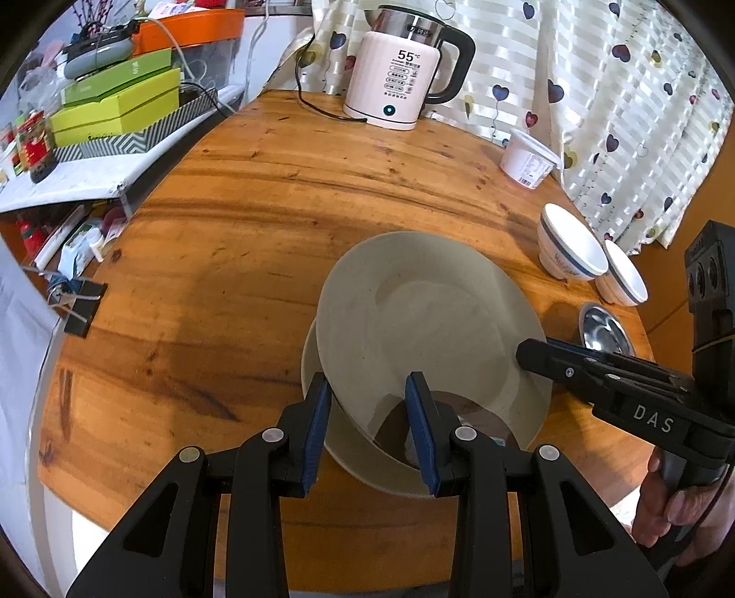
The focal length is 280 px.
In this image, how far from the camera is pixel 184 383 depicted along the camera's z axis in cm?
14.6

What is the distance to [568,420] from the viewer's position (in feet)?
0.633

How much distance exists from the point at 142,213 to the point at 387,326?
10.43 inches

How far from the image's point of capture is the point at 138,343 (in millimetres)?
148

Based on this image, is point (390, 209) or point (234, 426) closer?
point (234, 426)

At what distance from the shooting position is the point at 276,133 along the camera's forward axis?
1.099ft

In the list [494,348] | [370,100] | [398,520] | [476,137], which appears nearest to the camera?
[398,520]

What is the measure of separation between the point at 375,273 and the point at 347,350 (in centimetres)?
5.2

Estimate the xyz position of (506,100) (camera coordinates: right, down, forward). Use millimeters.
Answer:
(361, -533, 509)

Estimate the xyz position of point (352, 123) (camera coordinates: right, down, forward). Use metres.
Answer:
(-0.022, -0.313, 0.407)

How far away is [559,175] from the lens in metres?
0.567

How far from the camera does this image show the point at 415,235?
17.9 centimetres

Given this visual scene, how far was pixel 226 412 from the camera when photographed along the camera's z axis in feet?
0.475

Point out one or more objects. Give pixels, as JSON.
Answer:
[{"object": "curtain", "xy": [620, 115]}]

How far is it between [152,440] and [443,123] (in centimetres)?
75.2

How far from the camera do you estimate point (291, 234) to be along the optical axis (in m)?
0.230

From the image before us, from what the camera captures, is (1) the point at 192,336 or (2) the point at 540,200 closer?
(1) the point at 192,336

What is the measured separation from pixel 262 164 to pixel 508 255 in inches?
12.01
